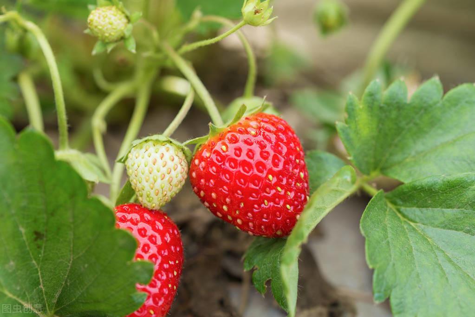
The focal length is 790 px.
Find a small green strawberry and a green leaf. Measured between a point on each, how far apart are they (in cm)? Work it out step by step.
Small green strawberry: pixel (157, 169), depth ≈ 20.8 cm
Green leaf: pixel (266, 266), depth ≈ 21.1 cm
Gap across the image ≈ 3.9 cm
Depth gap = 21.1 − 20.8 = 0.3 cm
Distance = √(gap across the image² + depth gap²) = √(3.9² + 0.3²) = 3.9 cm
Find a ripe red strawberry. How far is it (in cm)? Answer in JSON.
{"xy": [253, 175], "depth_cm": 20.8}
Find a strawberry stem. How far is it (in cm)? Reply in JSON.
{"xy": [132, 128], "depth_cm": 26.8}
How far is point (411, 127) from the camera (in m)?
0.236
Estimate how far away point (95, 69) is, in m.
0.316
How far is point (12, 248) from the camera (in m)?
0.195
